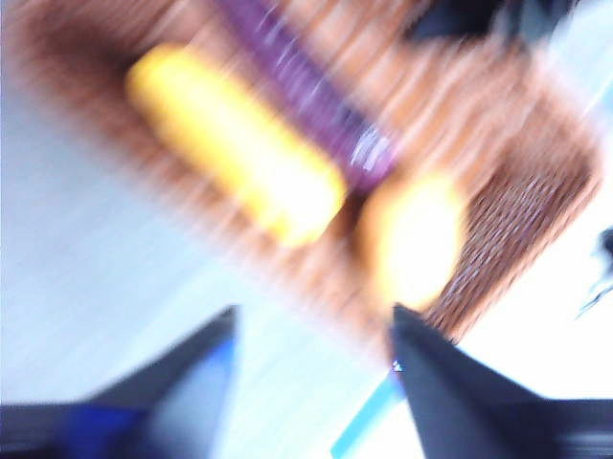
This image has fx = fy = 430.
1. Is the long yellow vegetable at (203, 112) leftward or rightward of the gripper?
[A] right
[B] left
B
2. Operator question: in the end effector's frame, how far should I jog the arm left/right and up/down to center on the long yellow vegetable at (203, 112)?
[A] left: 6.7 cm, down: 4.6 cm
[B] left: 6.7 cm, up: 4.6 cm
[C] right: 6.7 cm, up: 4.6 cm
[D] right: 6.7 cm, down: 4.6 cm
B
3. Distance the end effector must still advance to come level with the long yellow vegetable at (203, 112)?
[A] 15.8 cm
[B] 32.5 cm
A
